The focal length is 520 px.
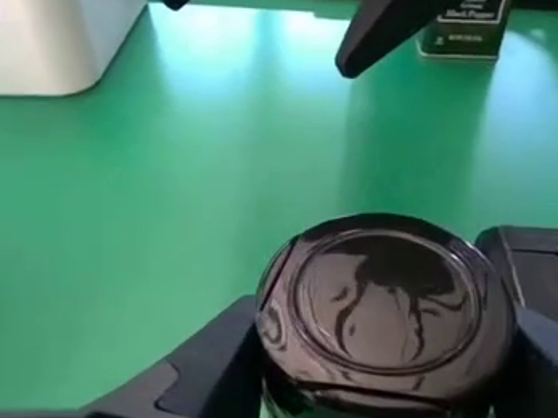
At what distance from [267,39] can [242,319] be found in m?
0.346

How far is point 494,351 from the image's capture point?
7.7 cm

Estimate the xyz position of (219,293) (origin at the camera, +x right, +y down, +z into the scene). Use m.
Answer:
(-0.025, 0.036, 0.219)

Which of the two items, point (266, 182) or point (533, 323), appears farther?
point (266, 182)

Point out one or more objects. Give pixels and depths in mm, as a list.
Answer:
- black-lidded jar (380, 331): 81 mm

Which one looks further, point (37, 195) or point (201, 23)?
point (201, 23)

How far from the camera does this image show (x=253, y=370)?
8.8 centimetres

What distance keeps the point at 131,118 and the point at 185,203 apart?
9.1 cm

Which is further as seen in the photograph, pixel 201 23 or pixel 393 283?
pixel 201 23

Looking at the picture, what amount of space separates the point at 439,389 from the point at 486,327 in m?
0.014

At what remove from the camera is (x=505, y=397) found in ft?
0.284

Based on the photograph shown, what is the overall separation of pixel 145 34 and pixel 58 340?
11.03 inches

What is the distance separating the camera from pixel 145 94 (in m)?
0.346

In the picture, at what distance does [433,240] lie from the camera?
0.093 meters

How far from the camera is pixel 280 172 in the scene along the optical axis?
0.920 ft

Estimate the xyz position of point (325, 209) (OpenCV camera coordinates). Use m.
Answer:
(0.023, 0.001, 0.256)

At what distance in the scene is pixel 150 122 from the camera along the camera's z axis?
32.1 centimetres

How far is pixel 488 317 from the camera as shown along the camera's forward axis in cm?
8.1
